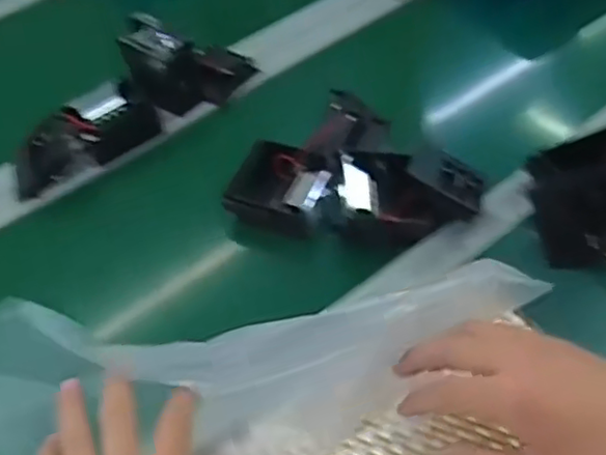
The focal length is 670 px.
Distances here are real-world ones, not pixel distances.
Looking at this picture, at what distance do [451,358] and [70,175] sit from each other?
481 millimetres

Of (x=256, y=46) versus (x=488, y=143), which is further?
(x=488, y=143)

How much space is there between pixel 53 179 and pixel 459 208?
429 mm

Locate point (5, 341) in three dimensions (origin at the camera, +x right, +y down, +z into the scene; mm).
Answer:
(-191, 73, 430)

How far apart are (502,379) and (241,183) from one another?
34.9 centimetres

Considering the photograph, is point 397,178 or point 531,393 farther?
point 397,178

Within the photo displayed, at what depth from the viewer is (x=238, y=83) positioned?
79.5 centimetres

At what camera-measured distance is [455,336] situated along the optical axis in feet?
1.383

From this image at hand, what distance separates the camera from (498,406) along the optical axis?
38.5cm

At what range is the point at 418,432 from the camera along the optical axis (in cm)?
47.7

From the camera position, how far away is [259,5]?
1311 mm

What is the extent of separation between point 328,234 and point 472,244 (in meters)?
0.137

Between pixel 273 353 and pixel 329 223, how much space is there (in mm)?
255

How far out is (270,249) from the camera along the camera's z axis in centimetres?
70.3

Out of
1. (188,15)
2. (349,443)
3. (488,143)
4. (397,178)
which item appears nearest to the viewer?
(349,443)

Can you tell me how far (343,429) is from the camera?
471 millimetres

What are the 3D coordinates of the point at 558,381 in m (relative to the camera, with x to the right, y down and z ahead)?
(0.151, 0.091, 0.392)

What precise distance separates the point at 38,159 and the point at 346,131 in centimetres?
33.5

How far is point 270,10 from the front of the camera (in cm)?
133.7

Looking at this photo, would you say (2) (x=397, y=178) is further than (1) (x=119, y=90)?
No

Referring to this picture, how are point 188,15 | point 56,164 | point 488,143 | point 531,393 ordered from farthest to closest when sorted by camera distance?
1. point 488,143
2. point 188,15
3. point 56,164
4. point 531,393

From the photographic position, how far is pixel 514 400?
1.242 ft

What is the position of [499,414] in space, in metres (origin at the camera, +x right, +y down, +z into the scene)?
(0.114, 0.108, 0.385)
